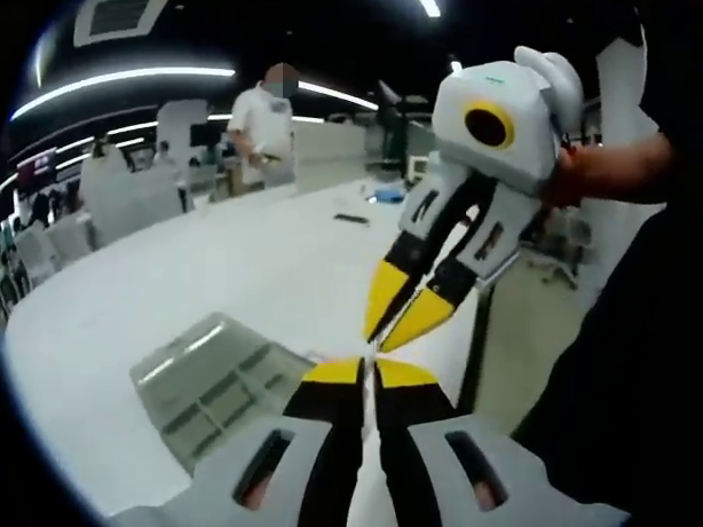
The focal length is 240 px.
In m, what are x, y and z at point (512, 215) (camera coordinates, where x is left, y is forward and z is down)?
(-0.094, 0.118, -0.027)

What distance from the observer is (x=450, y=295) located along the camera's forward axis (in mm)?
122

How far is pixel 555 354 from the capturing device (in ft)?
3.42

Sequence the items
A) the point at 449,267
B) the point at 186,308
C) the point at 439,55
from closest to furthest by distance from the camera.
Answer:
1. the point at 449,267
2. the point at 186,308
3. the point at 439,55

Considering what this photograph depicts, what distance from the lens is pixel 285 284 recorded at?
42.1cm

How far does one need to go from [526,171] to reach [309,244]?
522mm

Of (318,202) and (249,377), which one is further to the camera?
(318,202)

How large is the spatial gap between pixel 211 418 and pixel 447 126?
297 millimetres

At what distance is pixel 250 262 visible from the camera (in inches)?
19.40

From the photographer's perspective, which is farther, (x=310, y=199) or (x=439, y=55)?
(x=439, y=55)

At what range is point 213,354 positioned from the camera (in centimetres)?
25.1

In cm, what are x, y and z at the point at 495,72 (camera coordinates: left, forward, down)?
(-6.7, 7.4, -9.1)

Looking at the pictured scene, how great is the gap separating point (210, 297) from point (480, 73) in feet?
1.50

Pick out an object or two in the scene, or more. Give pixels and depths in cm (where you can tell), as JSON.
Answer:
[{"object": "person", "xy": [259, 125], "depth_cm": 115.0}, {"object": "white table", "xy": [162, 285], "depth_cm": 39.7}, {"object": "thin clear divider", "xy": [369, 345]}]

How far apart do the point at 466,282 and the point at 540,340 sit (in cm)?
164.6

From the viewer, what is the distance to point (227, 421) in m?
0.18

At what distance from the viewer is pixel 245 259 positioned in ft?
1.67

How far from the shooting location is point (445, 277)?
12.6 cm
